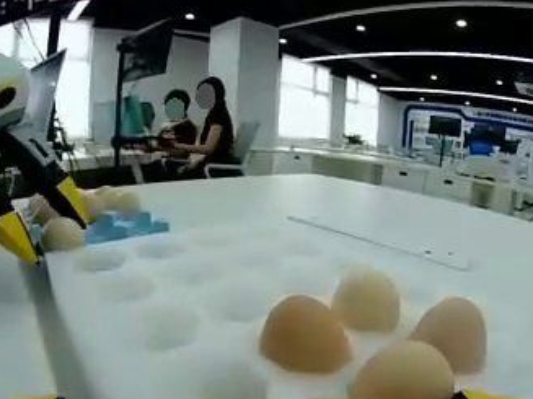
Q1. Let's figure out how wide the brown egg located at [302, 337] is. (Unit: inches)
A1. 1.7in

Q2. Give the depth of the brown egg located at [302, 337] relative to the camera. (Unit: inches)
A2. 5.7in

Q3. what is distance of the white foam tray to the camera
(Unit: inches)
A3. 7.2in

